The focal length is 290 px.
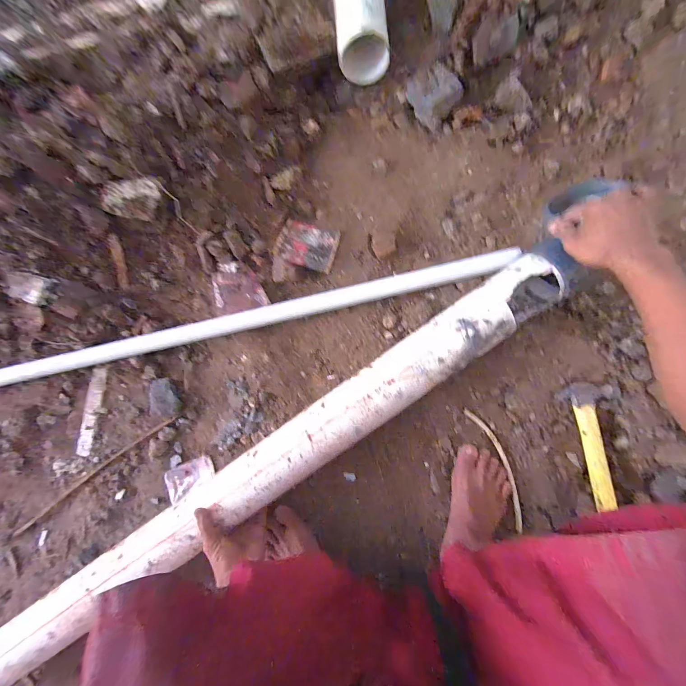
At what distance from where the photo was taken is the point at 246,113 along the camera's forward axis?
0.559m

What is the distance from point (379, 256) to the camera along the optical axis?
0.568 meters

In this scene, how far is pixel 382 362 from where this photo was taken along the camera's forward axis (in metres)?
0.476

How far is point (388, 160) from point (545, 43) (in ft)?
1.164

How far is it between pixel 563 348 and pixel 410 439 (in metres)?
0.308

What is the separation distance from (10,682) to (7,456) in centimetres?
36.9

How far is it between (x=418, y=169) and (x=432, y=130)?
0.083 meters

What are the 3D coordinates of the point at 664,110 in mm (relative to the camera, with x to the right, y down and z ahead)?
(588, -426, 537)

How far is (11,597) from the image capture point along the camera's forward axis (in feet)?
1.873

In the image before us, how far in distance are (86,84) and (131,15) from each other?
0.234 m

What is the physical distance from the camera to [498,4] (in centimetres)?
52.4

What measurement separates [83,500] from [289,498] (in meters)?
0.415

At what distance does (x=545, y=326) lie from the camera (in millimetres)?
503

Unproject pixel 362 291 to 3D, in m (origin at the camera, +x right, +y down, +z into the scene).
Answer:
(0.038, -0.101, 0.573)

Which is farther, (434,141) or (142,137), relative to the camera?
(434,141)

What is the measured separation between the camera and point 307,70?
57.1 cm

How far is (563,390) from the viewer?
1.660ft

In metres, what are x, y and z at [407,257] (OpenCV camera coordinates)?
(0.125, -0.165, 0.569)

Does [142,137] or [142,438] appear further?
[142,438]

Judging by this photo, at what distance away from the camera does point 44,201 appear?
0.514 metres

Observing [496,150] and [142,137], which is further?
[496,150]
